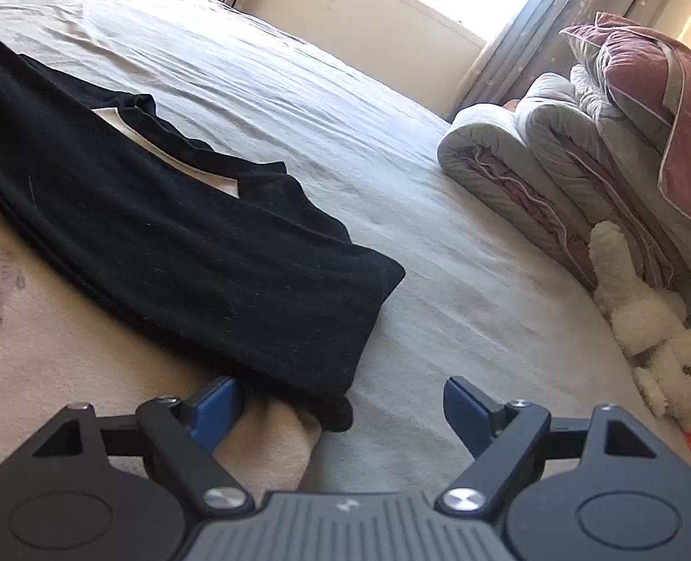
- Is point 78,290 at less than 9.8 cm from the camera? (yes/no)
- no
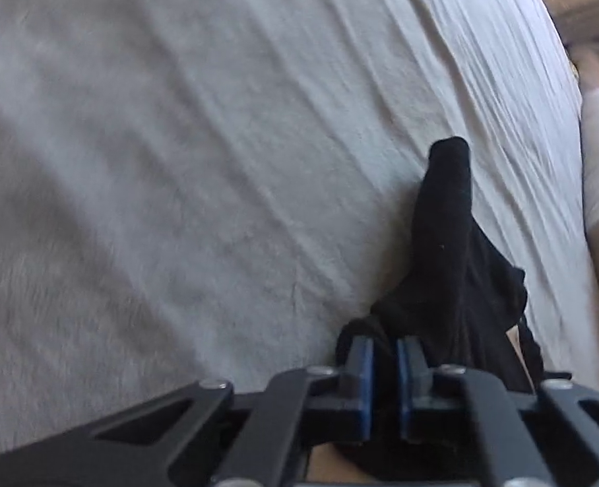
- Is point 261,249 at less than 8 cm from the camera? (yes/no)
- no
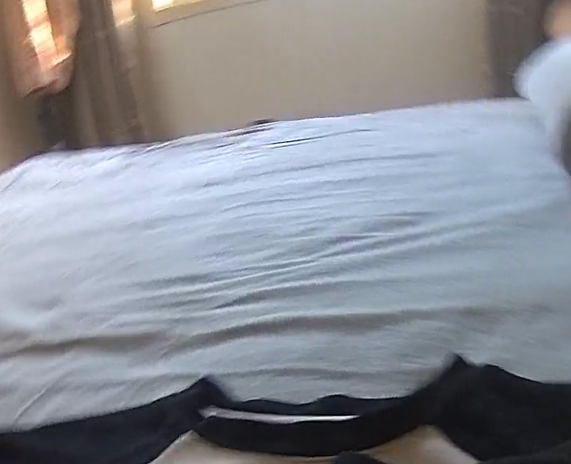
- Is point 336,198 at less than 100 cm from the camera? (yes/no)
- yes
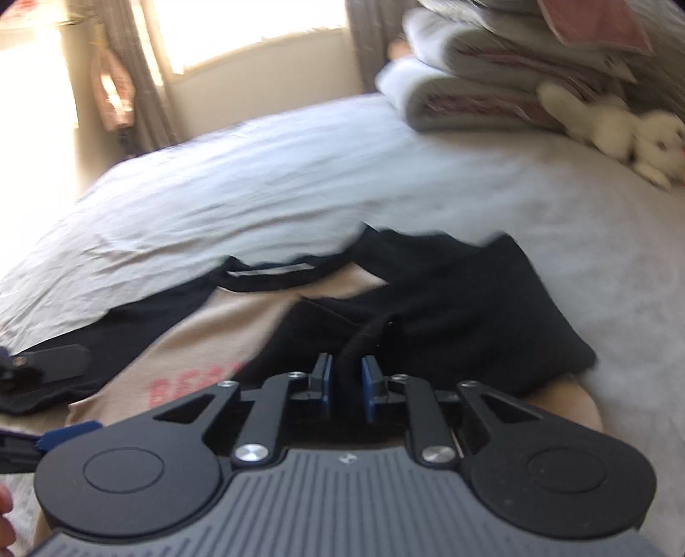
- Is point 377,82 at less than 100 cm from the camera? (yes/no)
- no
